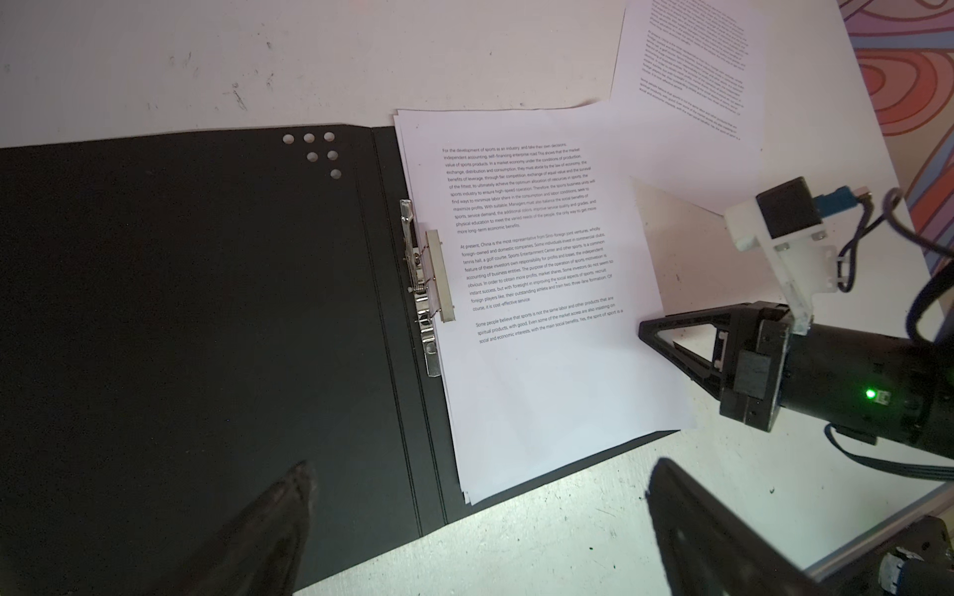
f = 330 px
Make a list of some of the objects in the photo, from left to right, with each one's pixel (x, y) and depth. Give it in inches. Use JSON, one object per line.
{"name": "black folder", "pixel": [188, 320], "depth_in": 9.1}
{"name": "white printed paper", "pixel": [545, 367], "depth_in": 11.6}
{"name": "white printed paper", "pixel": [687, 100], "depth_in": 15.4}

